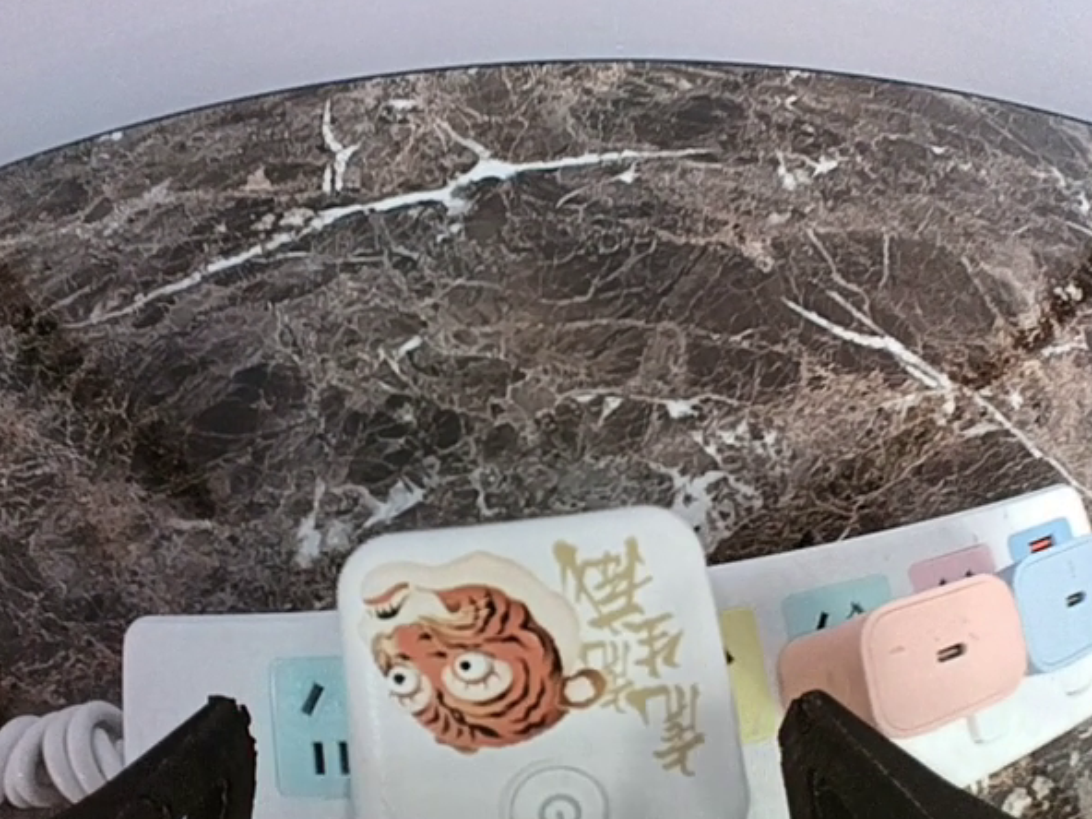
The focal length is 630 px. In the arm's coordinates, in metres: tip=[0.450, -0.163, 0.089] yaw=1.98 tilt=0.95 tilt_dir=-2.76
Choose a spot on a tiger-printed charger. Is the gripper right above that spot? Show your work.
Tiger-printed charger: at (541, 698)
Spot straight below the gripper: (527, 742)
Error right in the image ~ 0.001 m
Error up in the image ~ 0.006 m
Image right, in the arm's axes = (cos(yaw), sin(yaw)) = (cos(1.98), sin(1.98)) = (-0.398, 0.917)
Image up, in the arm's axes = (-sin(yaw), cos(yaw)) = (-0.917, -0.398)
Move = error right * image right + error up * image up = 0.001 * (-0.398, 0.917) + 0.006 * (-0.917, -0.398) = (-0.006, -0.001) m
Target = tip + move = (0.450, -0.163) + (-0.006, -0.001) = (0.444, -0.164) m
Distance to move = sqrt((-0.006)**2 + (-0.001)**2) = 0.006 m
Lined up (within 0.02 m)? 0.006 < 0.02, so yes
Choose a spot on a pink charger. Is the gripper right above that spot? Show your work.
Pink charger: at (919, 663)
Spot straight below the gripper: (527, 742)
Error right in the image ~ 0.076 m
Error up in the image ~ 0.006 m
Image right, in the arm's axes = (cos(yaw), sin(yaw)) = (cos(1.98), sin(1.98)) = (-0.398, 0.917)
Image up, in the arm's axes = (-sin(yaw), cos(yaw)) = (-0.917, -0.398)
Move = error right * image right + error up * image up = 0.076 * (-0.398, 0.917) + 0.006 * (-0.917, -0.398) = (-0.036, 0.067) m
Target = tip + move = (0.450, -0.163) + (-0.036, 0.067) = (0.414, -0.096) m
Distance to move = sqrt((-0.036)**2 + 0.067**2) = 0.076 m
Lined up (within 0.02 m)? 0.076 >= 0.02, so no
